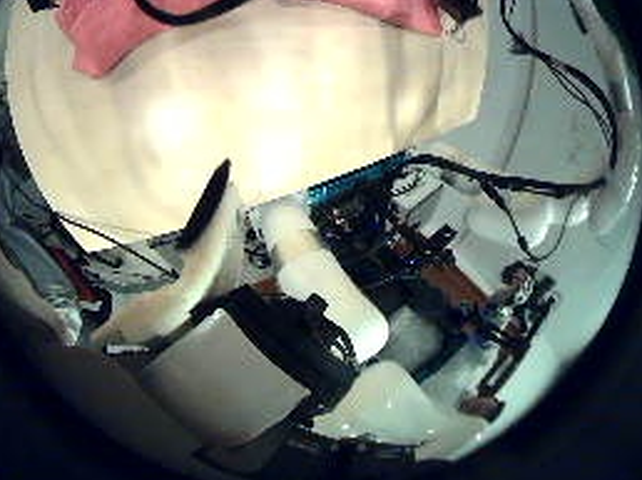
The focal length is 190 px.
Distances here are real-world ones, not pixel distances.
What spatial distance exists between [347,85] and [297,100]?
88 millimetres

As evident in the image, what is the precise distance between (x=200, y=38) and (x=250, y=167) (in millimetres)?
191

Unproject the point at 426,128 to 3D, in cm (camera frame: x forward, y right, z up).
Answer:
(39.0, 28.4, 25.6)

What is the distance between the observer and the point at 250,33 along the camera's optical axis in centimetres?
11.0

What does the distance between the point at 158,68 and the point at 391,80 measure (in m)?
0.37

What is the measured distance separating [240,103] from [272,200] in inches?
7.63

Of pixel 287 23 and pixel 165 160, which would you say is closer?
pixel 287 23

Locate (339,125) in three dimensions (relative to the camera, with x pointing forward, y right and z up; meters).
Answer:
(0.269, 0.035, 0.182)

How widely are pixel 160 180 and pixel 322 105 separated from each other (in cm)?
26.7

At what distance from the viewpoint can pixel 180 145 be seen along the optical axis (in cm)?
18.2

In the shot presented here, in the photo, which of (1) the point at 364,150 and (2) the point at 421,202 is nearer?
(1) the point at 364,150

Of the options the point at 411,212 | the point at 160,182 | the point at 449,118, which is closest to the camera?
the point at 160,182

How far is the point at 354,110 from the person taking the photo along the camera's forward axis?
25.9 cm

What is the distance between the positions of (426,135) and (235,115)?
1.546 feet

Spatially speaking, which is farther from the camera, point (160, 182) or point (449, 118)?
point (449, 118)

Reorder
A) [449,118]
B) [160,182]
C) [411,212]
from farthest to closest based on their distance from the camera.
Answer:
[411,212], [449,118], [160,182]

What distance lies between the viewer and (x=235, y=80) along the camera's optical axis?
150 millimetres

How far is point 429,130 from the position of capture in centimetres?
40.2

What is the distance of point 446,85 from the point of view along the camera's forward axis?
31.6 centimetres

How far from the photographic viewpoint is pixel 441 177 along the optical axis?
461 mm

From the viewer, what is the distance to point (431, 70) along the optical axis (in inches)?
10.28

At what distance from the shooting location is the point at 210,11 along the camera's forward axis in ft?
0.21

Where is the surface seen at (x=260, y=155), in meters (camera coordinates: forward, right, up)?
(0.248, -0.090, 0.118)
